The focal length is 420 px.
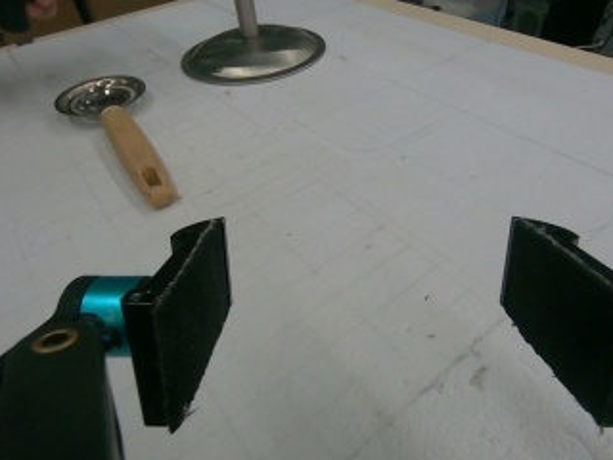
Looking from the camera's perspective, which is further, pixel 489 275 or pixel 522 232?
pixel 489 275

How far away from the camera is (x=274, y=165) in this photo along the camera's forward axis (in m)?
0.283

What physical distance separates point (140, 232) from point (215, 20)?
0.387 meters

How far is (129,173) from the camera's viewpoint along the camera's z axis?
27.8 centimetres

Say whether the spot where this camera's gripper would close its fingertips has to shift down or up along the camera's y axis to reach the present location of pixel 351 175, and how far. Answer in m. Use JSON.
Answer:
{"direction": "up", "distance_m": 0.042}

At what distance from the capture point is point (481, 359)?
0.552 feet

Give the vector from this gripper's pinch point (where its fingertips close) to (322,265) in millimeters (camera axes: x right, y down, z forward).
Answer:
(-5, 12, 103)

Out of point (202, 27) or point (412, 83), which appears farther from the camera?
point (202, 27)

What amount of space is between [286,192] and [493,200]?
0.123 metres

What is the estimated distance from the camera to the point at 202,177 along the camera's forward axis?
11.09 inches

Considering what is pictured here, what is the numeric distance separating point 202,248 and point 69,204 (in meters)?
0.228

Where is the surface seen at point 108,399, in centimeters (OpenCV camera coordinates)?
(-2.5, 2.1, 5.3)

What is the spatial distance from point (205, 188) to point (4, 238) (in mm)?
122

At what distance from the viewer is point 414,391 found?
0.531 feet

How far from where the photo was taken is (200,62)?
41.4 cm

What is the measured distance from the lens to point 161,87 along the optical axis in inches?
15.46

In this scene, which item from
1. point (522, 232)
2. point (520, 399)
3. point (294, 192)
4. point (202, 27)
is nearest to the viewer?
point (522, 232)

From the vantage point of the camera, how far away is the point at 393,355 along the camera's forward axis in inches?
6.85

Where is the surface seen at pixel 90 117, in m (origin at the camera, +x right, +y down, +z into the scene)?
(-0.180, -0.094, 0.355)

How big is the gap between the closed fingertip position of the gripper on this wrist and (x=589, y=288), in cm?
5.5

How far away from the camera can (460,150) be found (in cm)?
27.5

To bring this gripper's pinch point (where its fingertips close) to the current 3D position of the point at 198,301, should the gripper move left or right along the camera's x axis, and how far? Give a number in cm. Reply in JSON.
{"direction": "left", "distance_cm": 3.5}

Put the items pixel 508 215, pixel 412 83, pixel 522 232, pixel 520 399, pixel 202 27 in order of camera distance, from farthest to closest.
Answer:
pixel 202 27 > pixel 412 83 > pixel 508 215 > pixel 520 399 > pixel 522 232

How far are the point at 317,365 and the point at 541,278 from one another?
0.109 m

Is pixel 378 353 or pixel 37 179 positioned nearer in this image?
pixel 378 353

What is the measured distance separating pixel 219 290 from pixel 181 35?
482 mm

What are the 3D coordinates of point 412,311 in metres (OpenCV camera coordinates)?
(0.049, 0.037, 0.189)
